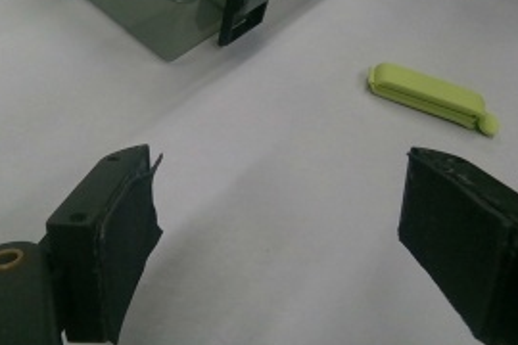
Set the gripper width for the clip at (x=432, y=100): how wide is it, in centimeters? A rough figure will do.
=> 2 centimeters
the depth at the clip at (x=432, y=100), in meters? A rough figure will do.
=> 0.19 meters
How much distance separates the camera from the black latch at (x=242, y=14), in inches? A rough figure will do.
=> 7 inches
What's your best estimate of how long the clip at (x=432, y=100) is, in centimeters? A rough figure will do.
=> 7 centimeters
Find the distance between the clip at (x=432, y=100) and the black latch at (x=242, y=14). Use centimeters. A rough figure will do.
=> 9 centimeters
